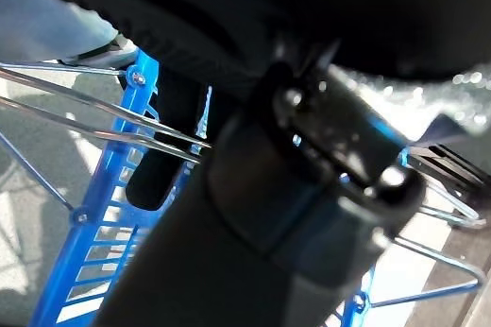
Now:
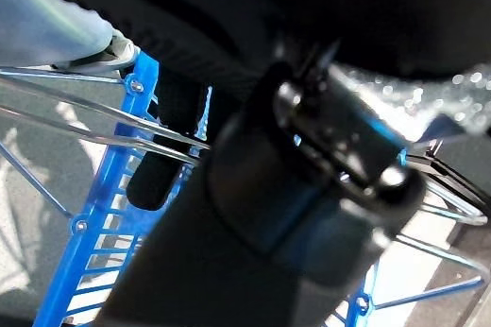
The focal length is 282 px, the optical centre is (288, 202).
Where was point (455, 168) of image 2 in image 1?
[453, 149]
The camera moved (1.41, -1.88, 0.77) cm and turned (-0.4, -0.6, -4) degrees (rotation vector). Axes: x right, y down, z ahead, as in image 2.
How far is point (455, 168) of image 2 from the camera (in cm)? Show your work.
In image 1: (453, 149)
Lens distortion: small
Corrected for the turn = (453, 149) rotated by (0.4, 0.6, 4) degrees = (461, 158)
Parallax in y = 158 - 168 = -10 px
Pixels from centre = 158 - 202 = -44 px
Depth = (focal length · move down - pixels from centre · move ahead) / parallax = (282 · (-1.88) - (-44) · 0.77) / (-10) = (-530.16 - (-33.88)) / (-10) = -496.28 / (-10) = 49.6 cm
